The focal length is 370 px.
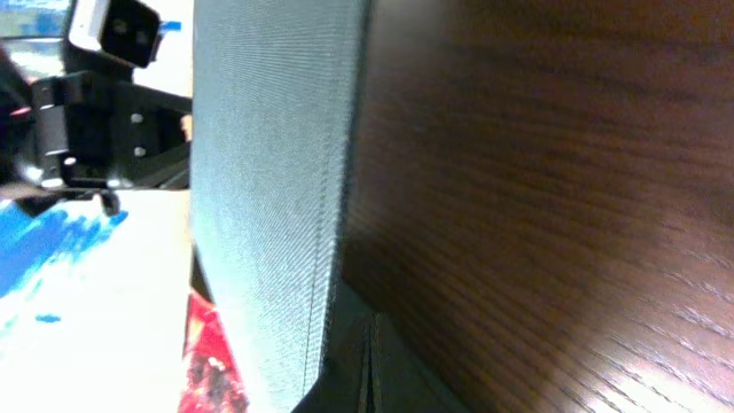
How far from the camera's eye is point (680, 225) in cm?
9.8

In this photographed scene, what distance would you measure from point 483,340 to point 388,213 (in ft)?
0.263

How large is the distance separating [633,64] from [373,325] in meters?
0.105

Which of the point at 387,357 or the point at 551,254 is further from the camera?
the point at 551,254

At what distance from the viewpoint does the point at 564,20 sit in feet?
0.409

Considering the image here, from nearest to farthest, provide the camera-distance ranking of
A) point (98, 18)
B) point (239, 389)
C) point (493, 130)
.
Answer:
point (493, 130), point (239, 389), point (98, 18)

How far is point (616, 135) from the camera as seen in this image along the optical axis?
111 mm

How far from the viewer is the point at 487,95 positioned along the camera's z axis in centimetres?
15.0

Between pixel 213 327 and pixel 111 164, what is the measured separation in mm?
123

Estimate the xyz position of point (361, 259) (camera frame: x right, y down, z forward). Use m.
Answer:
(-0.001, 0.033, 0.221)

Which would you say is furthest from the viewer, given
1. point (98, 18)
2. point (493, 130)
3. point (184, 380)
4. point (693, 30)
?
point (98, 18)

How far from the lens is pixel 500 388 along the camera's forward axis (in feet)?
0.463

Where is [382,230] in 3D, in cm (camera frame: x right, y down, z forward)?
(1.0, 1.4, 20.5)

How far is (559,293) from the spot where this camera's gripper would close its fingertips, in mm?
72

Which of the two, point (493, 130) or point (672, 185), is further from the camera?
point (493, 130)

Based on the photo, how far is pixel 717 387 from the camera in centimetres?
9.1

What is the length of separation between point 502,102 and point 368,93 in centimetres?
9.5

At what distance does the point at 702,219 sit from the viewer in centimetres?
9.4

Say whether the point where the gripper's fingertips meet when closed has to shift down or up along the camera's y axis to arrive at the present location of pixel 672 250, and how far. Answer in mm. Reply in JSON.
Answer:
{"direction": "up", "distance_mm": 22}

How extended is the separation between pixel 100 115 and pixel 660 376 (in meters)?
0.294

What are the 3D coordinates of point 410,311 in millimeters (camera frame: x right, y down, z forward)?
(23, 53, 185)

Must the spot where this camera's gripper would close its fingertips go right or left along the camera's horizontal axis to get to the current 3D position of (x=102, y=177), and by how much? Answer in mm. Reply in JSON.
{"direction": "left", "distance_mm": 165}

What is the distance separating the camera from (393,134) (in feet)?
0.653

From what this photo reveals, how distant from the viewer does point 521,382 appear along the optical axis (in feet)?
0.440

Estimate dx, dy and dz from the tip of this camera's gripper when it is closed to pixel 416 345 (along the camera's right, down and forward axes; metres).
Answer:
(0.026, 0.033, 0.085)

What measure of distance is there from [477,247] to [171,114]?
0.691ft

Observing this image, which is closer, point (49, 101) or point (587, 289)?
point (587, 289)
